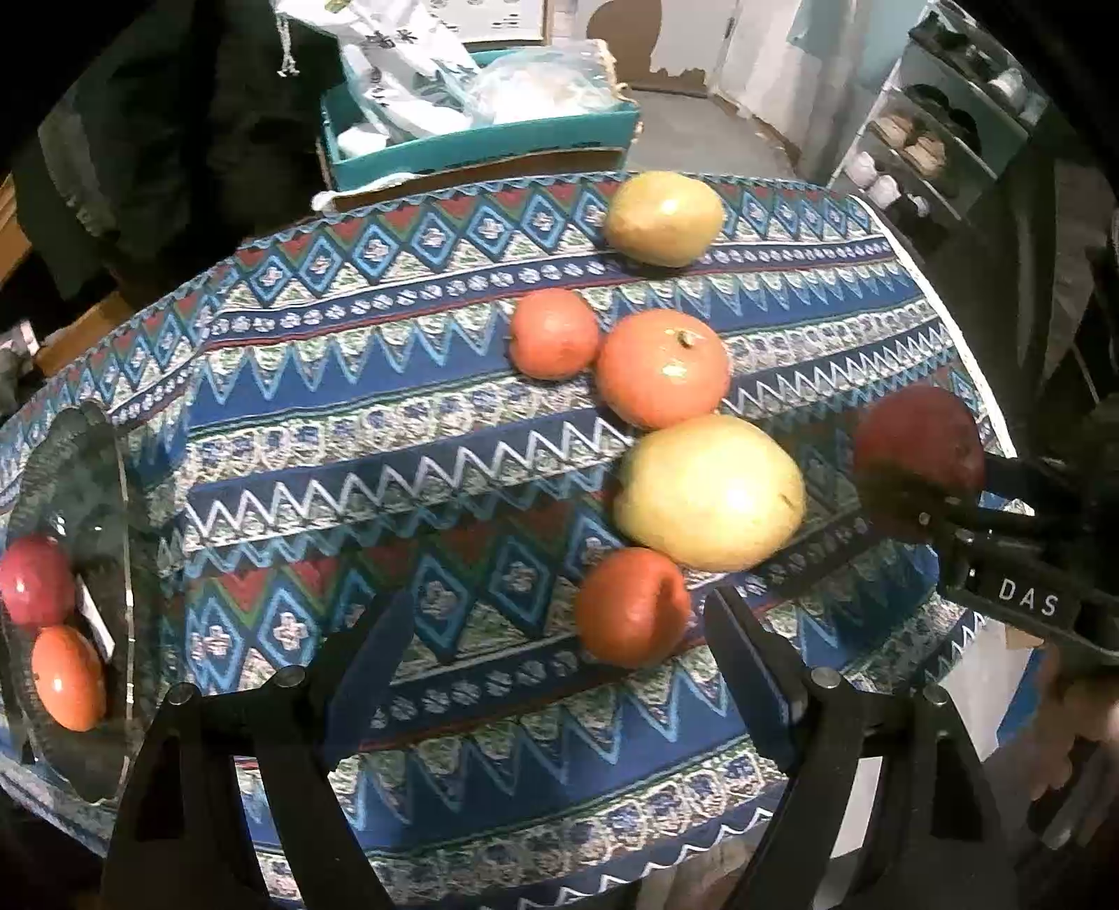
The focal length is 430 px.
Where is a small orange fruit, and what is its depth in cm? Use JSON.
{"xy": [553, 327], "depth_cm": 18.7}
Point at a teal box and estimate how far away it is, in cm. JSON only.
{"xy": [588, 131], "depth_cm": 36.6}
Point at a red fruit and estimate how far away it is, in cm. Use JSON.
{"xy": [631, 605], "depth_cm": 14.2}
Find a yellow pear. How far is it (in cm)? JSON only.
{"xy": [713, 494], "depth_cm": 14.8}
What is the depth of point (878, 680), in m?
0.154
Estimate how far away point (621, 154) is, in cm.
41.2
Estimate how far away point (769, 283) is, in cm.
26.7
